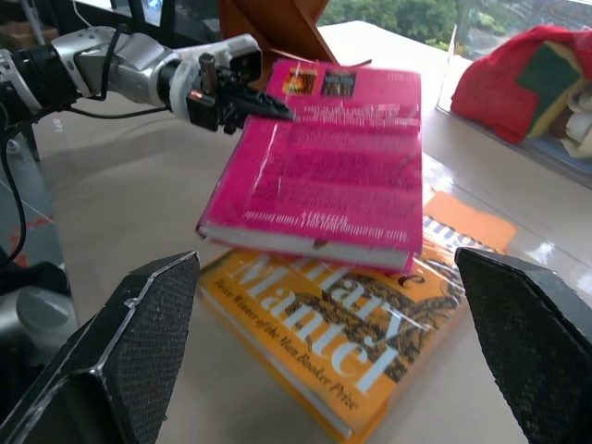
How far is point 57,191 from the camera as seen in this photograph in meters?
0.358

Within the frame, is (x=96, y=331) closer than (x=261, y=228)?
Yes

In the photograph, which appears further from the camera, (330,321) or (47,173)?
(47,173)

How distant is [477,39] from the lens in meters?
0.427

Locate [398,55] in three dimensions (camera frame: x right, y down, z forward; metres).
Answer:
(0.194, -0.301, 0.654)

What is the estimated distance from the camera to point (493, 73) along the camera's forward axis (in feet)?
1.368

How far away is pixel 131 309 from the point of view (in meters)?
0.068

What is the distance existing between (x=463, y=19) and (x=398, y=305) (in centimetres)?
38.6

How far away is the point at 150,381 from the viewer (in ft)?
0.232

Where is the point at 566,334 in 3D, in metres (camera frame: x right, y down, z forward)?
(0.047, 0.019, 0.061)

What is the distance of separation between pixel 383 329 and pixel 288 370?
62mm

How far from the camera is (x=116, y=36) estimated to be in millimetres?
345

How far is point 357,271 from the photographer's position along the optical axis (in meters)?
0.251

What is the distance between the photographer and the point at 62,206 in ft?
1.118

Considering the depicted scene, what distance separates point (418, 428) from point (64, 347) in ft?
0.655

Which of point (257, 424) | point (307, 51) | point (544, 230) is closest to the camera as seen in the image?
point (257, 424)

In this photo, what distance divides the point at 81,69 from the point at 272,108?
0.657ft

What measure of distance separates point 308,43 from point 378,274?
42.2cm

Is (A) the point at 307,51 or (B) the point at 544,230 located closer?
(B) the point at 544,230

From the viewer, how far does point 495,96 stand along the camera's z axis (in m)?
0.425

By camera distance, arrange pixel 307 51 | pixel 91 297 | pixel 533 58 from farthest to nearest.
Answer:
pixel 307 51 > pixel 533 58 > pixel 91 297

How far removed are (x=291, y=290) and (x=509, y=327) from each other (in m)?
0.172

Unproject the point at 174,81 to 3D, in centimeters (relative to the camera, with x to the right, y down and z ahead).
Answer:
(-10.4, -12.5, 32.3)
